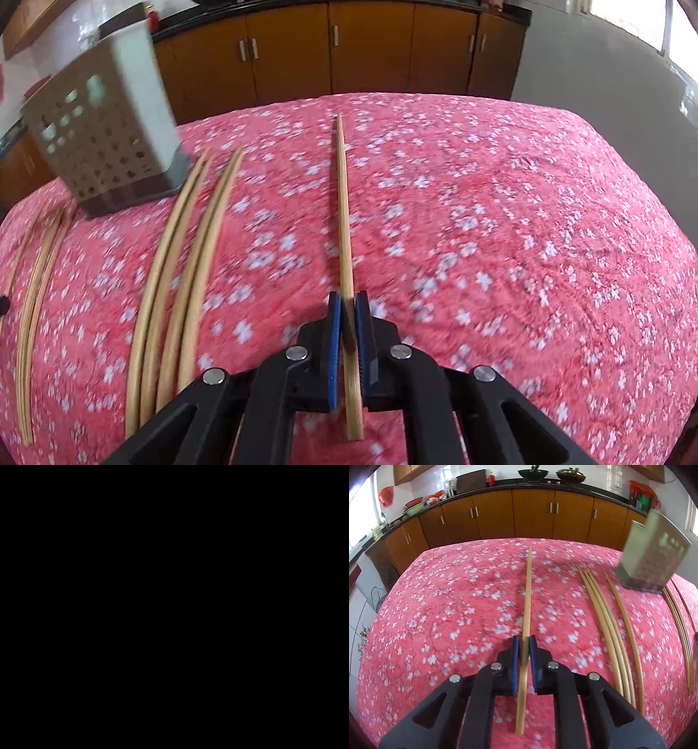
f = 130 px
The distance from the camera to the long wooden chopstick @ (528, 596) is 16 cm.
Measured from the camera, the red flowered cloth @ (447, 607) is 16 cm away.
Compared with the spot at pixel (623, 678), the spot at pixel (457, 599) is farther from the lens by 7 cm.
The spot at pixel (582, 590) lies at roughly 17 cm from the camera.
